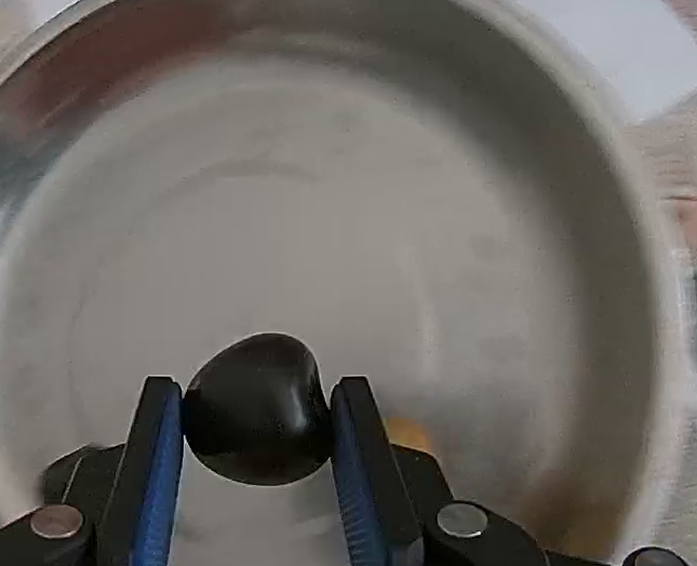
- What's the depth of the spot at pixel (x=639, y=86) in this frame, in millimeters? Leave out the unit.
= 183
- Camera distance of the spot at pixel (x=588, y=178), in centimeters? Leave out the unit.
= 15.8
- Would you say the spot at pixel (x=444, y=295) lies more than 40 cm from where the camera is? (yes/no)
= No.
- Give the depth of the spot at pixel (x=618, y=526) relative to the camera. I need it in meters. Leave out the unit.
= 0.130
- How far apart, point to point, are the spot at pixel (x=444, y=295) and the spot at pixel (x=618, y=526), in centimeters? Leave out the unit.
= 7.9
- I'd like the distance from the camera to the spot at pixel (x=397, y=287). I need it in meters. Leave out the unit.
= 0.185
